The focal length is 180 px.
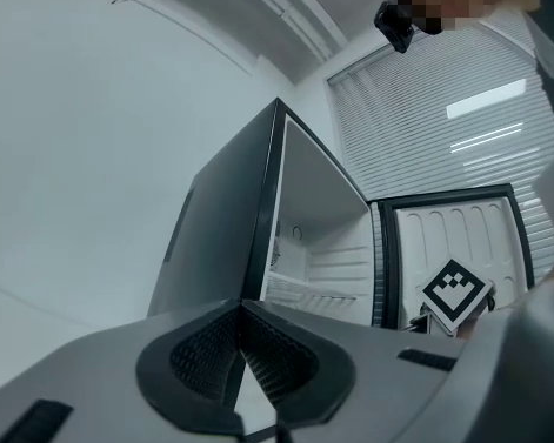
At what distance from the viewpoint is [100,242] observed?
0.973ft

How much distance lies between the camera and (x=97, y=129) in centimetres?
30.5

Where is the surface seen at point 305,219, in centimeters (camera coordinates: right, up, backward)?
(8.7, 0.7, -55.3)

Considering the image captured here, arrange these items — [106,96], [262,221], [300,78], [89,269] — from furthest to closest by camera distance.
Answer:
[300,78] → [106,96] → [89,269] → [262,221]

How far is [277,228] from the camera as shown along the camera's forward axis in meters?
0.510

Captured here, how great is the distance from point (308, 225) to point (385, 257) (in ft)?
0.787

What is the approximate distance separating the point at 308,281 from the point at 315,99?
3.861ft

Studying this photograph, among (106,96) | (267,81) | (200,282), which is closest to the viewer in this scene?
(200,282)

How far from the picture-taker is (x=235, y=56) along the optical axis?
864 mm

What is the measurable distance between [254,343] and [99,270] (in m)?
0.449

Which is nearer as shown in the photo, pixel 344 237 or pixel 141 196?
pixel 141 196

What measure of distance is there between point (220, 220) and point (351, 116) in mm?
987

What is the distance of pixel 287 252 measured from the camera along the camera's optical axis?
0.523 metres

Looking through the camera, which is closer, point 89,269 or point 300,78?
point 89,269

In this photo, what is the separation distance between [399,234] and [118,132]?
829mm

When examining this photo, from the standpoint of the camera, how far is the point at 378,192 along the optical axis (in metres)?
0.657

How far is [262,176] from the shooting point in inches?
7.61

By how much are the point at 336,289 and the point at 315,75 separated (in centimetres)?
157.0

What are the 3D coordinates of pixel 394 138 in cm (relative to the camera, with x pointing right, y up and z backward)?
(51.9, 34.3, -68.0)

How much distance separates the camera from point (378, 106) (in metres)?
0.787

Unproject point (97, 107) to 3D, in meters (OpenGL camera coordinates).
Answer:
(-0.529, 0.353, -0.302)

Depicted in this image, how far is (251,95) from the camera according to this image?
86.4cm

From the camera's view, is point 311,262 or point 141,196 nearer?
point 141,196
